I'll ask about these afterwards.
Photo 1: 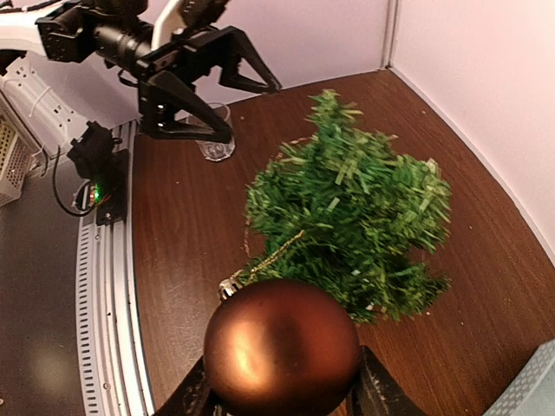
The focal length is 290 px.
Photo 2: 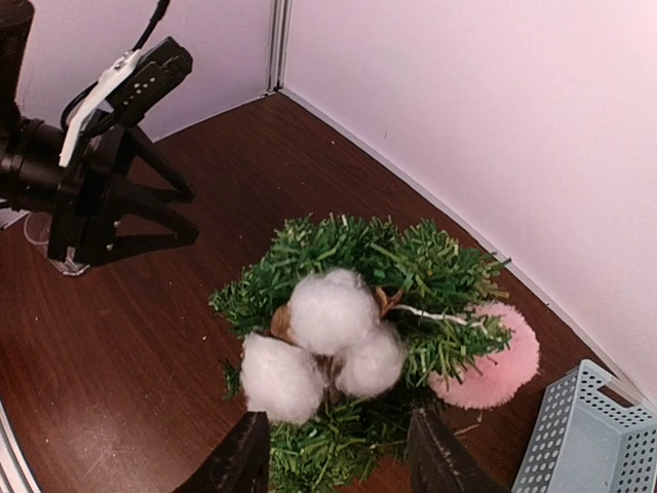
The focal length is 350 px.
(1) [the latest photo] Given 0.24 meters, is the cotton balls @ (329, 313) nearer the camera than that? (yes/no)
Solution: Yes
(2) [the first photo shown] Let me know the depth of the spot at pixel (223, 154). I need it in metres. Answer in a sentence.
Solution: From the lens, the spot at pixel (223, 154) is about 0.564 meters away.
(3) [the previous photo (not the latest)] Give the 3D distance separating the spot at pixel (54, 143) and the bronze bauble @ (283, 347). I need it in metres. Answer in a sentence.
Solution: The direct distance between the spot at pixel (54, 143) and the bronze bauble @ (283, 347) works out to 0.853 meters.
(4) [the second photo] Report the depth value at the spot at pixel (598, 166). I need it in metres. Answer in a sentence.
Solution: Along the camera's viewing axis, the spot at pixel (598, 166) is 0.364 meters out.
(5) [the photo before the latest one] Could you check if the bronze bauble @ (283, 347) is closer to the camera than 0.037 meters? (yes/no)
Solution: No
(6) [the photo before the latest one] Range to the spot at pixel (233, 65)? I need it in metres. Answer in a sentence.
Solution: The spot at pixel (233, 65) has a depth from the camera of 0.281 meters.
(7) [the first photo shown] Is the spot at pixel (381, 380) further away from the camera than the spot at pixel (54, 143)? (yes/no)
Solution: No
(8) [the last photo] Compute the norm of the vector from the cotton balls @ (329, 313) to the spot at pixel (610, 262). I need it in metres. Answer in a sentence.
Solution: The 3D distance between the cotton balls @ (329, 313) and the spot at pixel (610, 262) comes to 0.505 meters.
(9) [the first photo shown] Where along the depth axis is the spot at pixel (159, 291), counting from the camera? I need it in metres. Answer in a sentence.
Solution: From where the picture was taken, the spot at pixel (159, 291) is about 0.422 meters away.
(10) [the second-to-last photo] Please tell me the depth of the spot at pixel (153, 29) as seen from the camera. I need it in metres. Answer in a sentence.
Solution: The spot at pixel (153, 29) lies at roughly 0.232 meters from the camera.
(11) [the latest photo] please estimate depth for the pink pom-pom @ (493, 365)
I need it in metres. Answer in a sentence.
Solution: The camera is separated from the pink pom-pom @ (493, 365) by 0.144 meters.
